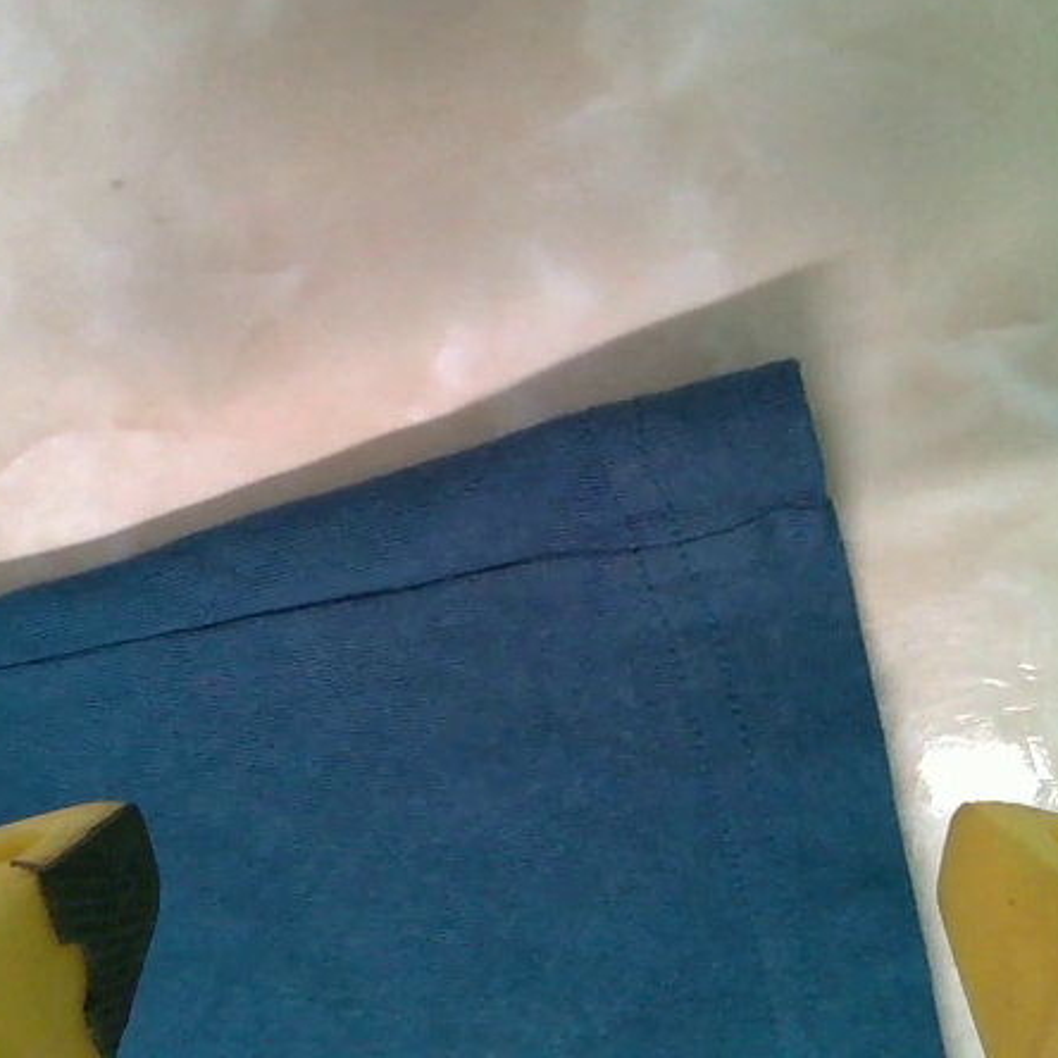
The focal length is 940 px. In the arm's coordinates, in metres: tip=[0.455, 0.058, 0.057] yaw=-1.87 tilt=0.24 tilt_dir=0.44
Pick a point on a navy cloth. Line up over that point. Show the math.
Navy cloth: at (496, 747)
Spot straight below the gripper: (593, 660)
Error right in the image ≈ -0.015 m
Error up in the image ≈ -0.016 m
Image right, in the arm's axes = (cos(yaw), sin(yaw)) = (cos(-1.87), sin(-1.87)) = (-0.295, -0.956)
Image up, in the arm's axes = (-sin(yaw), cos(yaw)) = (0.956, -0.295)
Move = error right × image right + error up × image up = -0.015 × (-0.295, -0.956) + (-0.016) × (0.956, -0.295) = (-0.011, 0.019) m
New position = tip + move = (0.455, 0.058) + (-0.011, 0.019) = (0.444, 0.077) m
Length of the move = √((-0.011)² + 0.019²) = 0.022 m
Already lined up (within 0.02 m)? 0.022 ≥ 0.02, so no
